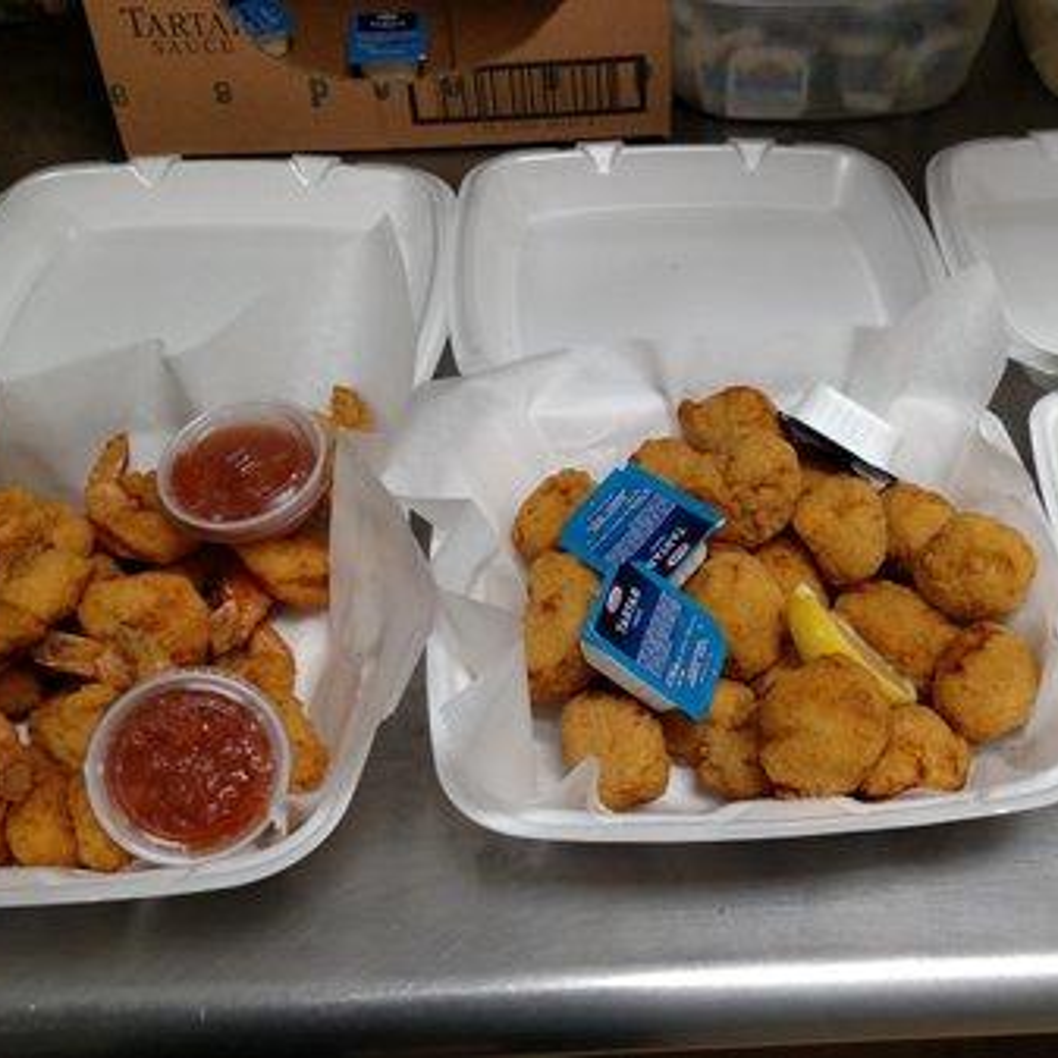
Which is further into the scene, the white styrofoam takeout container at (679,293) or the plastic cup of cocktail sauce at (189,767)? The white styrofoam takeout container, by depth.
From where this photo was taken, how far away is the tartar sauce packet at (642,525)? 551 millimeters.
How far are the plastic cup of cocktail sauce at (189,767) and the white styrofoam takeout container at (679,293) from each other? Around 301 millimeters, point to point.
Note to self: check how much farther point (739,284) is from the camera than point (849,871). It's 187 millimeters farther away.
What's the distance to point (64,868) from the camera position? About 489 millimeters.
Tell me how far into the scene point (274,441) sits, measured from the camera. Point (274,441) sits about 573 millimeters away.
